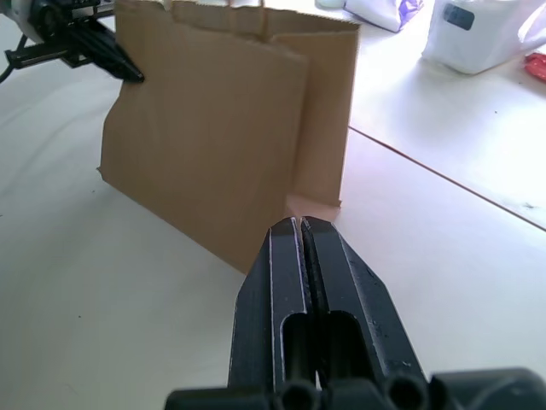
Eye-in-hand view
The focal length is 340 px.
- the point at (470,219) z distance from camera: 281mm
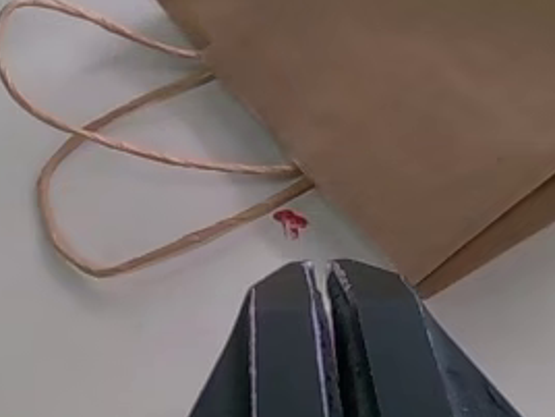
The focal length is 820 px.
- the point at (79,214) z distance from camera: 292mm
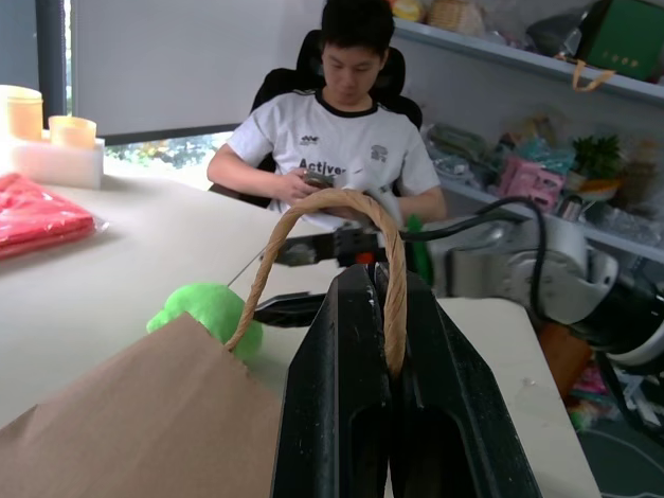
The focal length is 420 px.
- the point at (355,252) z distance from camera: 328mm
